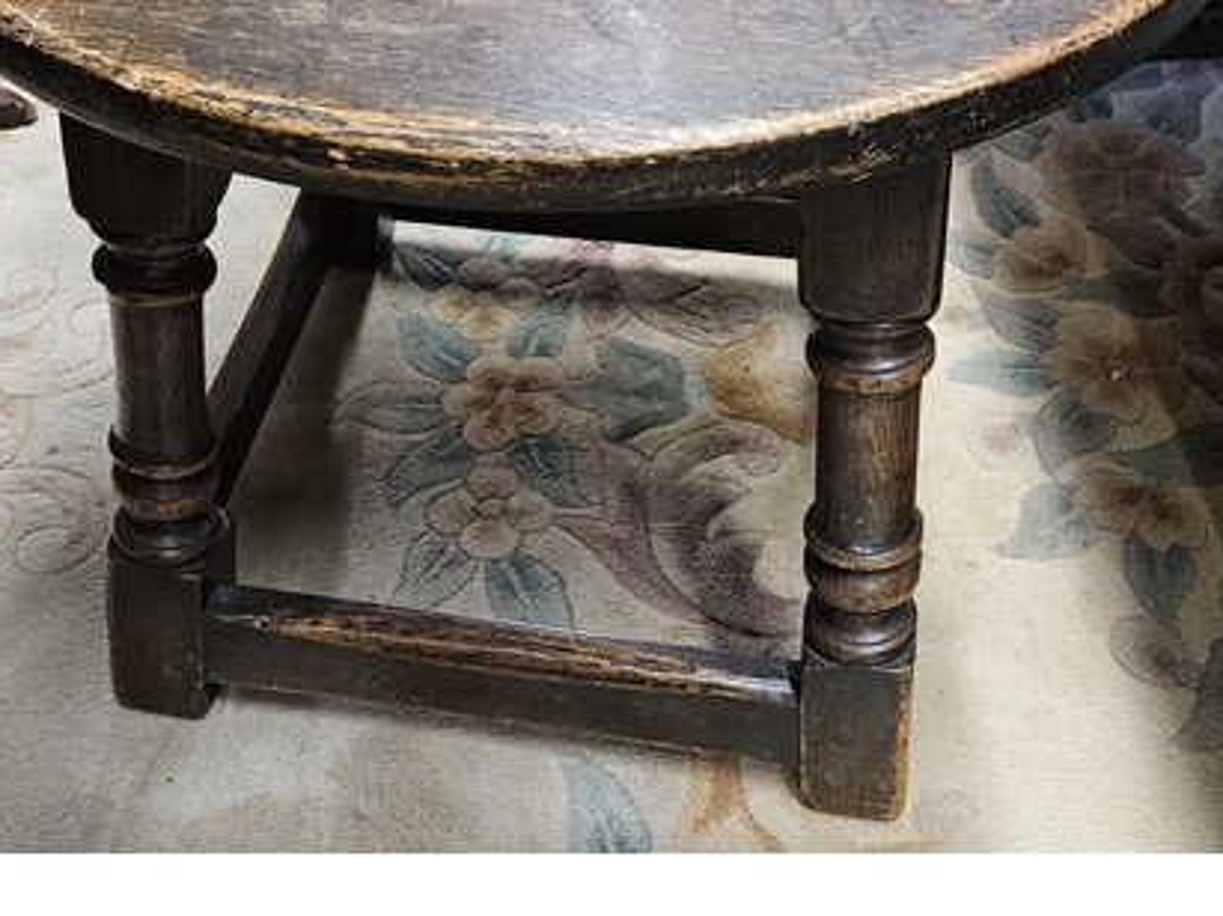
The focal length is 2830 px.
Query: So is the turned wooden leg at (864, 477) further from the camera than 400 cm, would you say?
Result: no
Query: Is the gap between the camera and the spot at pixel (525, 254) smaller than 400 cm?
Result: yes
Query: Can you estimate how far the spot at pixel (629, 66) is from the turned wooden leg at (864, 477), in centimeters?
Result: 33.3 cm
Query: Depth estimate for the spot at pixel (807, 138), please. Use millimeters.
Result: 1315 mm
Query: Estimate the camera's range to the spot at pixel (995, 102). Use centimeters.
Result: 133.7 cm
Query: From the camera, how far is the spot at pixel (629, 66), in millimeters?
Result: 1338 mm
